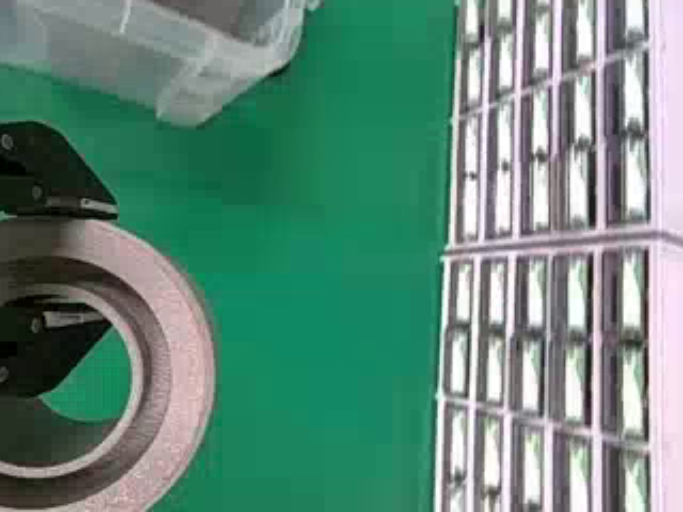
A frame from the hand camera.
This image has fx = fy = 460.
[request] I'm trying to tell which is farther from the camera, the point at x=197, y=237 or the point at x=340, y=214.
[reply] point at x=340, y=214
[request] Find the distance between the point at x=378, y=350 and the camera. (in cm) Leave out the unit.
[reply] 50.0
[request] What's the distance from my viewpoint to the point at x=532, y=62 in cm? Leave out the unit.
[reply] 50.6
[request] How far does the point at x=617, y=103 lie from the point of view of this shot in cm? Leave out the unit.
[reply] 43.1
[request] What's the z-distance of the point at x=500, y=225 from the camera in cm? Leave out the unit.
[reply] 51.1
